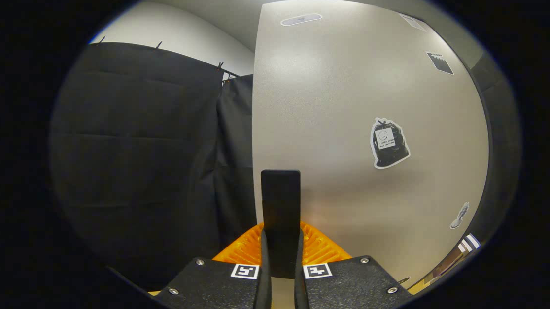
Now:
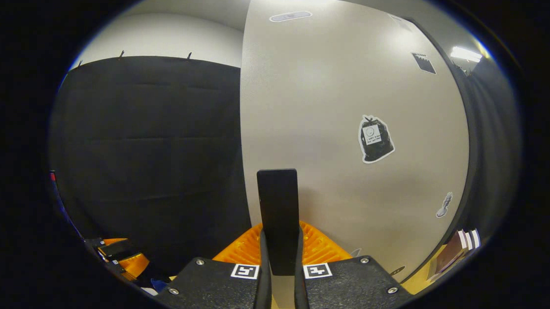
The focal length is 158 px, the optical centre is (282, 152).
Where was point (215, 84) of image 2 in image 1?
[177, 78]
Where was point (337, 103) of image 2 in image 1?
[343, 99]
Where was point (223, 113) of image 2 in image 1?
[182, 110]
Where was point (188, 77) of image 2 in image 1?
[153, 68]
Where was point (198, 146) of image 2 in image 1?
[154, 145]
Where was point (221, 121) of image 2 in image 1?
[179, 118]
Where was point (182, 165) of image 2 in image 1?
[138, 166]
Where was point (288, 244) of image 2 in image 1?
on the gripper
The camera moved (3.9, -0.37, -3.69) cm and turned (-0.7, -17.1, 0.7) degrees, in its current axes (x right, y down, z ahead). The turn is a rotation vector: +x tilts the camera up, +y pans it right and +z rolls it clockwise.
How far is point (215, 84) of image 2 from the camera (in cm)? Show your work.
Same point in image 1: (177, 78)
Lens distortion: too large to triangulate
Depth ≈ 93.9 cm
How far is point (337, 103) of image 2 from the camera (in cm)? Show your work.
Same point in image 1: (343, 99)
Lens distortion: too large to triangulate
Depth ≈ 15.0 cm
